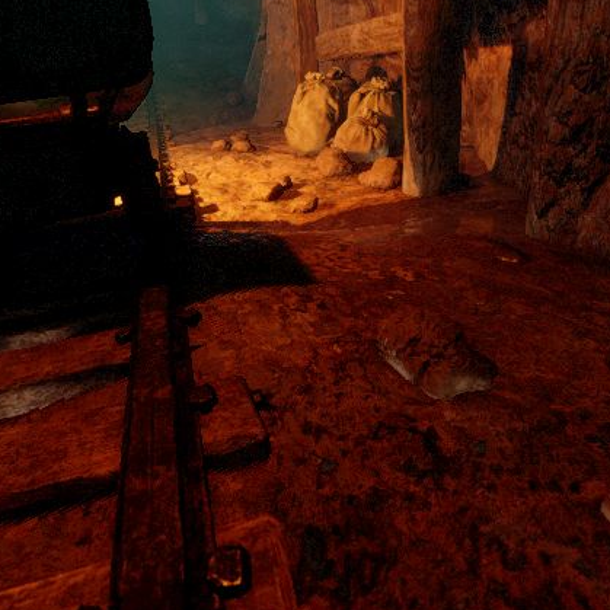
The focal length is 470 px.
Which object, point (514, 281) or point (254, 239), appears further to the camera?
point (254, 239)

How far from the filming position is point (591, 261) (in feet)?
5.44

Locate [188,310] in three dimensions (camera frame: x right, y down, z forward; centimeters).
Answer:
(-35, 1, 136)

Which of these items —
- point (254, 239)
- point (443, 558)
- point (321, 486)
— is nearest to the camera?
point (443, 558)

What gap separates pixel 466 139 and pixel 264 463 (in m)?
3.70

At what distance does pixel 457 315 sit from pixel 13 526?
126 centimetres

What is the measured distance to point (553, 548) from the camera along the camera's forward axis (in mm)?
854

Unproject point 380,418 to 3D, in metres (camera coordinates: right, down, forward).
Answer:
(0.16, 0.25, 1.08)

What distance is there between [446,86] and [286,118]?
4.26 meters

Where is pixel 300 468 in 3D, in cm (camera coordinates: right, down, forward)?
(-1, 33, 96)

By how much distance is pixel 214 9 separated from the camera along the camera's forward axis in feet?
38.0

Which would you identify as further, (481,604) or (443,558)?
(443,558)

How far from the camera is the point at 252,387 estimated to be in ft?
3.70

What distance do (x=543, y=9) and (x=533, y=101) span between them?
46cm

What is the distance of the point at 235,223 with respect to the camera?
286 cm

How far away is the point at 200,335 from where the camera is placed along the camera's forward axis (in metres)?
1.31

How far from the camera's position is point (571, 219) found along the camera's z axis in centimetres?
181

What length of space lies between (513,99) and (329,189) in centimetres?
123

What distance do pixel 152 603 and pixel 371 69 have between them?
5462 mm

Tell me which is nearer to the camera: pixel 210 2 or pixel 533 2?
pixel 533 2

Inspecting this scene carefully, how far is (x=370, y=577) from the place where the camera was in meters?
0.79

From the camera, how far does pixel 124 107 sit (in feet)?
8.43

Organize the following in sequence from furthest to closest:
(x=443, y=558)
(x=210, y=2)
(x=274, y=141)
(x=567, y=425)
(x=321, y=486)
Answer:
(x=210, y=2) > (x=274, y=141) > (x=567, y=425) > (x=321, y=486) > (x=443, y=558)
